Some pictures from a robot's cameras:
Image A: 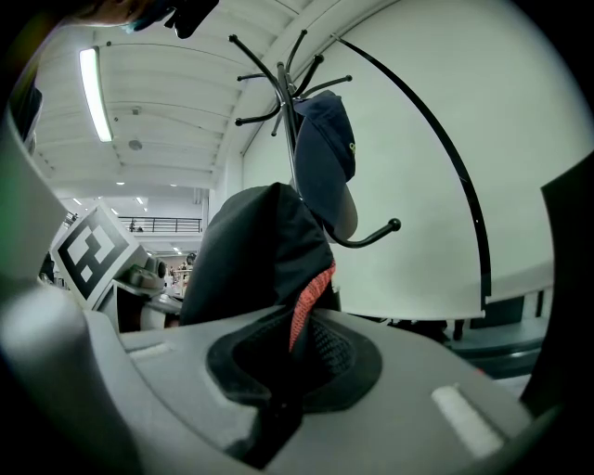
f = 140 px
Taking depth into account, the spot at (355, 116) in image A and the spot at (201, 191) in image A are 306.2 inches apart.
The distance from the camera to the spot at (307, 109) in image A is 5.8 inches.
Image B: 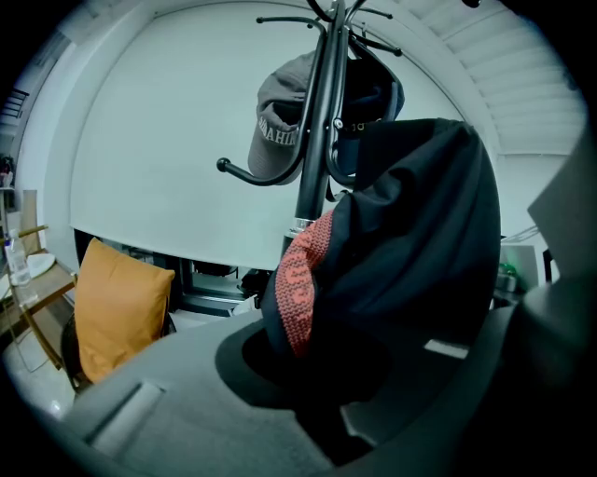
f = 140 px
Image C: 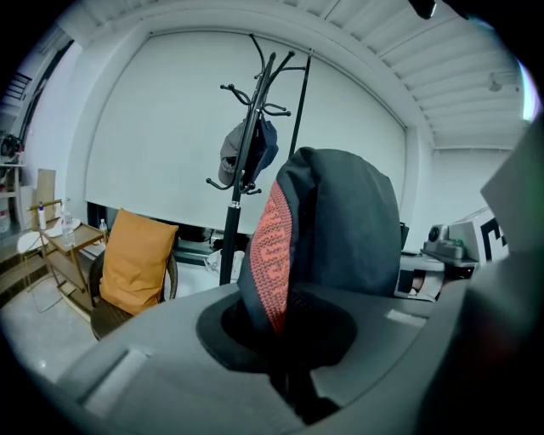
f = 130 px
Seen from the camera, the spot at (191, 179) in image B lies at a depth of 16.6 inches.
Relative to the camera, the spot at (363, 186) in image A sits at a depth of 20.1 inches.
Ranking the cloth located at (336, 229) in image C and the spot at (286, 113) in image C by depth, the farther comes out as the spot at (286, 113) in image C.
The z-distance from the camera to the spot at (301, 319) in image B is 3.0 inches.
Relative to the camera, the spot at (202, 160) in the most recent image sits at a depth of 28.2 inches.
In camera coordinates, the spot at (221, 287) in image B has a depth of 32.5 inches.
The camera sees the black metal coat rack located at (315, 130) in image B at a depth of 5.3 inches.
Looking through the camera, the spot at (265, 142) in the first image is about 47.8 inches away.
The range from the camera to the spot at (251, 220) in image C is 34.1 inches.
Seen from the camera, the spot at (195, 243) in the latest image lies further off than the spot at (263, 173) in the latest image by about 14.6 inches.
